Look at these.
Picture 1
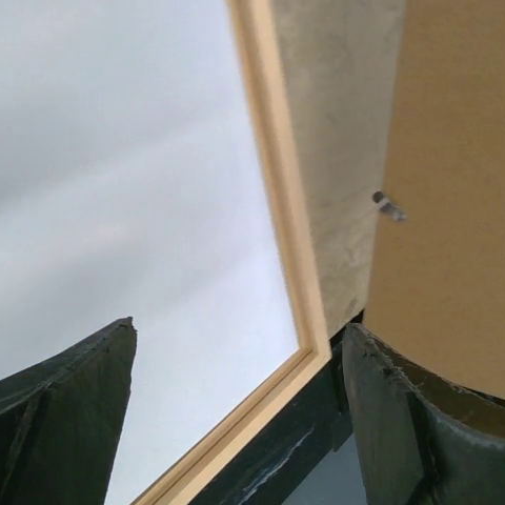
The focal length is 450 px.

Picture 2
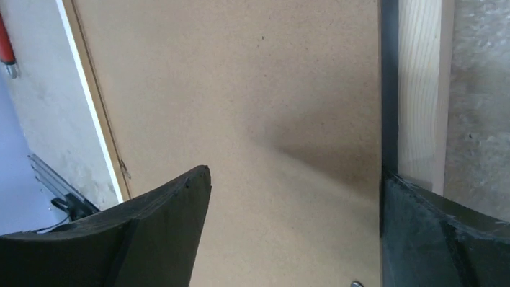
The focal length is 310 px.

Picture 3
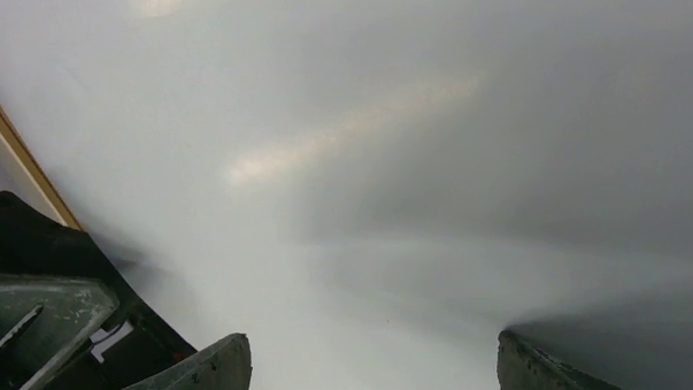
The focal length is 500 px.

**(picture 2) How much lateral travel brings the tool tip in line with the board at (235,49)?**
The lateral shift required before the jaws line up with the board at (235,49) is 3.3 centimetres left.

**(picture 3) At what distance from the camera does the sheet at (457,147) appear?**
The camera sees the sheet at (457,147) at a depth of 11.6 centimetres.

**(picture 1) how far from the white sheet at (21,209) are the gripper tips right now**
The gap from the gripper tips to the white sheet at (21,209) is around 12.1 centimetres.

